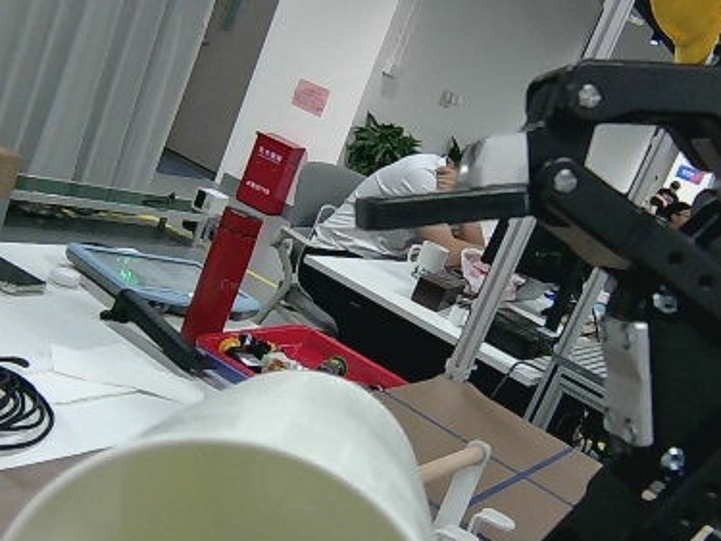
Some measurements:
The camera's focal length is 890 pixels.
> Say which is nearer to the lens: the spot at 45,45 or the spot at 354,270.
The spot at 354,270
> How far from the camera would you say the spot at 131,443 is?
0.5 feet
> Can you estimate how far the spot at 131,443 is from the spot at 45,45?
13.9 feet
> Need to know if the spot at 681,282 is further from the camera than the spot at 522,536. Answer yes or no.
No
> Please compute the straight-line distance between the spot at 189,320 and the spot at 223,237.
0.5 feet
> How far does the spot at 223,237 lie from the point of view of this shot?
4.5 feet
